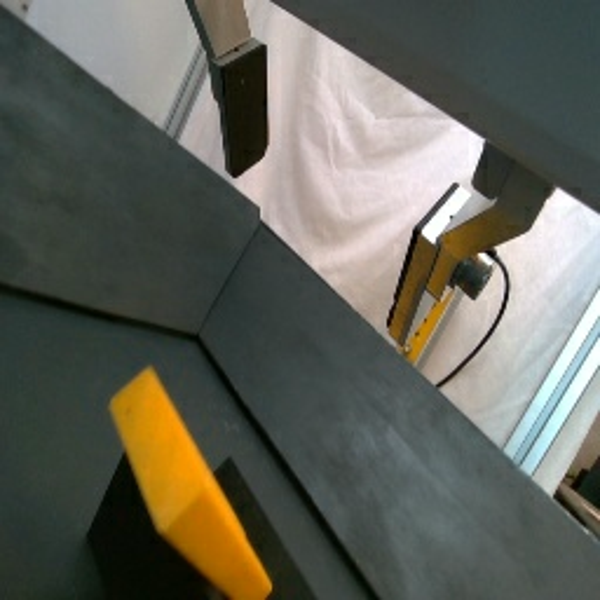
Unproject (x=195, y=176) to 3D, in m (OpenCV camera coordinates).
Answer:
(-0.143, -0.139, 0.540)

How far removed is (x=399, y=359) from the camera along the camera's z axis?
1.616 ft

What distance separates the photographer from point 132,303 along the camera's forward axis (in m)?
0.431

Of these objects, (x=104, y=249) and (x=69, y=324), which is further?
(x=104, y=249)

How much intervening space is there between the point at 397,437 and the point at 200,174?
0.388m

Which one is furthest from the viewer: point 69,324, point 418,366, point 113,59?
point 113,59

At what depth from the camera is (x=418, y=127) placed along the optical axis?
65.8cm

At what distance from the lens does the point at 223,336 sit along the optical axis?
51.5 cm

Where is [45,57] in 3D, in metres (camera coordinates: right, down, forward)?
(-0.257, -0.191, 0.377)

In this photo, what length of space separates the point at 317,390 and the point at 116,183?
30.6 cm

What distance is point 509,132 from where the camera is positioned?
6.8 cm

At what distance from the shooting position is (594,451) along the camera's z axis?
2.824 meters

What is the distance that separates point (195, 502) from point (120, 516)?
0.104 meters

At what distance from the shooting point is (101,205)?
1.349ft

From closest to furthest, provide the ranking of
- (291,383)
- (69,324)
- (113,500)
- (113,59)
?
(113,500), (69,324), (291,383), (113,59)

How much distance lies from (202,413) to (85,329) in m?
0.136

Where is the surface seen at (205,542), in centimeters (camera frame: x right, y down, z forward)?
(-3.6, 7.4, 14.9)

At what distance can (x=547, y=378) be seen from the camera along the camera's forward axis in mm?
471

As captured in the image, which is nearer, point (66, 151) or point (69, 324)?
point (69, 324)

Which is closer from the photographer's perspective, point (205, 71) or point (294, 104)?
point (294, 104)

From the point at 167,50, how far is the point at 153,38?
0.041 metres

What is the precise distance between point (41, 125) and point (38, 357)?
185 millimetres

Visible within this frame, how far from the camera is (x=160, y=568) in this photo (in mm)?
185
